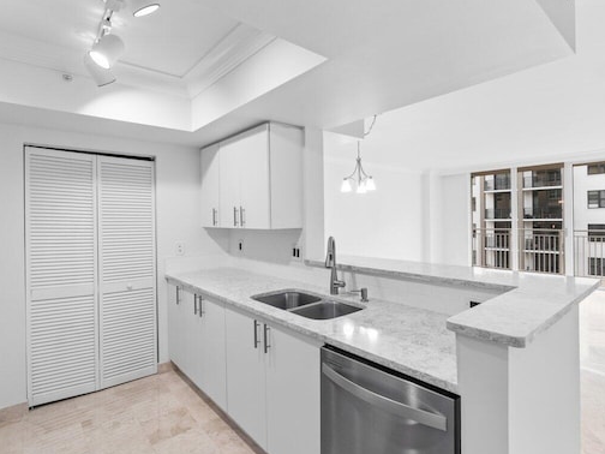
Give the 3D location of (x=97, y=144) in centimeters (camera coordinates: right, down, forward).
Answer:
(-177, -72, 313)

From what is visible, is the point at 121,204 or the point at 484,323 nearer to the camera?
the point at 484,323

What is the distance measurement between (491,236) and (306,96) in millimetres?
7624

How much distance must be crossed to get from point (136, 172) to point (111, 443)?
2.15 metres

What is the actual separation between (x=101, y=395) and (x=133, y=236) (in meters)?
1.35

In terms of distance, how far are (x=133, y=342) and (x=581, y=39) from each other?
13.9 ft

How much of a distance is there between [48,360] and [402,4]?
3.49 meters

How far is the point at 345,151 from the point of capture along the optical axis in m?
6.31

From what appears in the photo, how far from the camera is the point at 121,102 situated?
105 inches

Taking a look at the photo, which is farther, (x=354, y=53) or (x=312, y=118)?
(x=312, y=118)

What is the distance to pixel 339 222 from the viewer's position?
22.7 ft

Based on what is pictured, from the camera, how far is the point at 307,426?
176 cm

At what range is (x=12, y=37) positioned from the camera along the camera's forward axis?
2162 mm

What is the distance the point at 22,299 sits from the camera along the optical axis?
288cm

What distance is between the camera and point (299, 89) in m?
2.00

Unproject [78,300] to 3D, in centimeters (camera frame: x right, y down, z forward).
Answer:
(-186, 61, 308)

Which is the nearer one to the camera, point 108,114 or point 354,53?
point 354,53

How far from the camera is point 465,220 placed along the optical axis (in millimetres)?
8375

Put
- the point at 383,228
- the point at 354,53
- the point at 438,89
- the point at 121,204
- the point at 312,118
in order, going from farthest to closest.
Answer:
the point at 383,228 → the point at 121,204 → the point at 312,118 → the point at 438,89 → the point at 354,53

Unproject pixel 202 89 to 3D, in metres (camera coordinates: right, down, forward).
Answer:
(-0.78, -1.08, 2.77)

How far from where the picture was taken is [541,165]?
22.9ft

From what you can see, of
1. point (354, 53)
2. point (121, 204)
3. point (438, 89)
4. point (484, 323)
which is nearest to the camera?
point (484, 323)

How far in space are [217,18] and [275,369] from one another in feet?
6.42
